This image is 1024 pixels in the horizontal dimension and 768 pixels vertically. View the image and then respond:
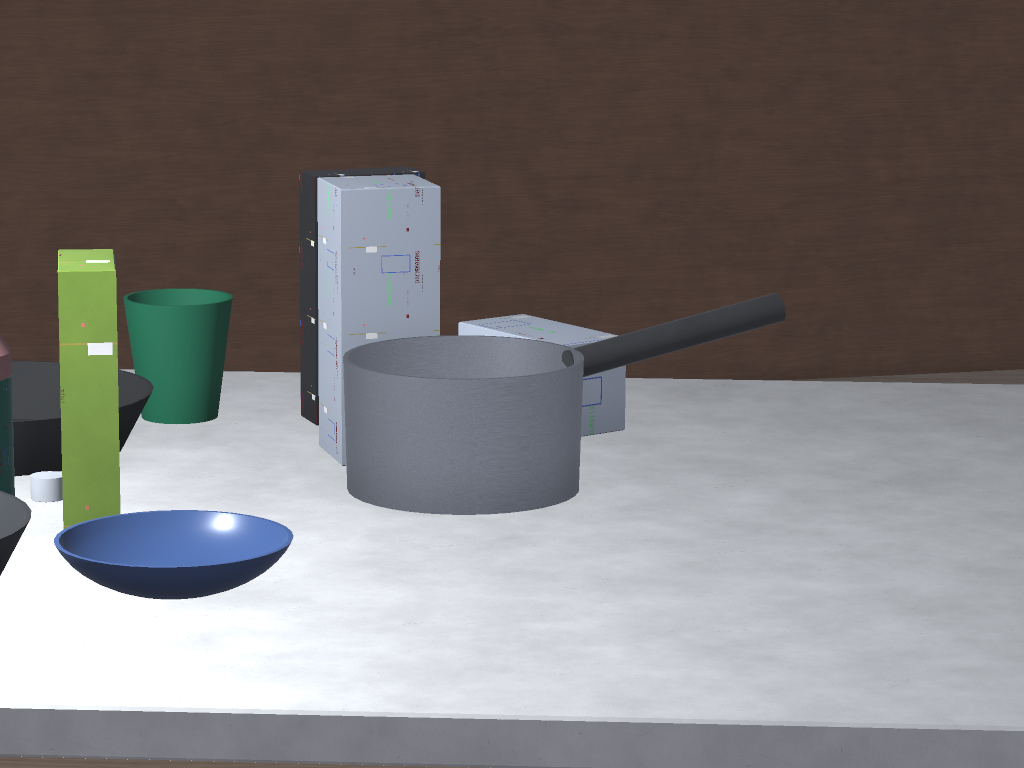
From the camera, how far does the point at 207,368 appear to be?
7.881 ft

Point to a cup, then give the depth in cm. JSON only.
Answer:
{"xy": [179, 350], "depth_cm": 238.7}

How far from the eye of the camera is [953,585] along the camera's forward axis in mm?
1938

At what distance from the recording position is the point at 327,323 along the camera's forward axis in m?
2.284

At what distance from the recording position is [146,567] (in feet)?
6.062

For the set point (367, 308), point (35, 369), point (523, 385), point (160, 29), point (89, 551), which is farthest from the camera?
point (160, 29)

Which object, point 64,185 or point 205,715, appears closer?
point 205,715

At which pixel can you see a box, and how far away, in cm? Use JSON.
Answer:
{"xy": [88, 384], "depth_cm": 200.6}

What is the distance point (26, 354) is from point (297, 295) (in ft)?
1.681

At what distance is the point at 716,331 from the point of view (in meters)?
2.242

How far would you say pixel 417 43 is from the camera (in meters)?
5.728

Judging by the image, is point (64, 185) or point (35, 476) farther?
point (64, 185)

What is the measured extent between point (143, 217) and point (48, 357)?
310 millimetres

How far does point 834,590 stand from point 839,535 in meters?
0.144

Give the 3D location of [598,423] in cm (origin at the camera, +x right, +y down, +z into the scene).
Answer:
(6.7, 3.0, 237.7)

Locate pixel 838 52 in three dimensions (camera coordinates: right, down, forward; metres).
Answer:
(0.628, -0.638, 5.944)

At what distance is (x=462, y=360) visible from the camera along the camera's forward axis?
7.419 ft

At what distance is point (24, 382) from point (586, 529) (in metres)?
0.555

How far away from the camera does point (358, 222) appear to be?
2.232 meters
